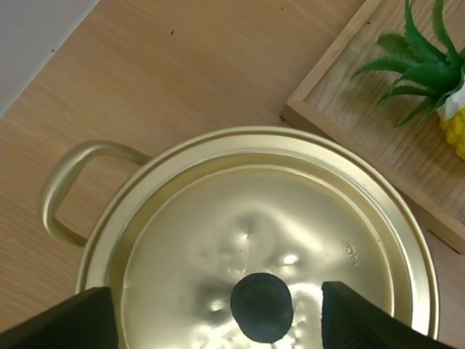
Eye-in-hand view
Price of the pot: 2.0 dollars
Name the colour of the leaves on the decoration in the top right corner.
green
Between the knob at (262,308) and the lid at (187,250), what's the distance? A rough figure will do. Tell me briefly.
The estimated distance from the lid at (187,250) to the knob at (262,308) is 5 centimeters.
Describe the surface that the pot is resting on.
The pot is on a light brown, wood-grain surface.
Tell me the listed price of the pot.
The listed price of the pot is 2.0 dollars.
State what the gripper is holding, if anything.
nothing
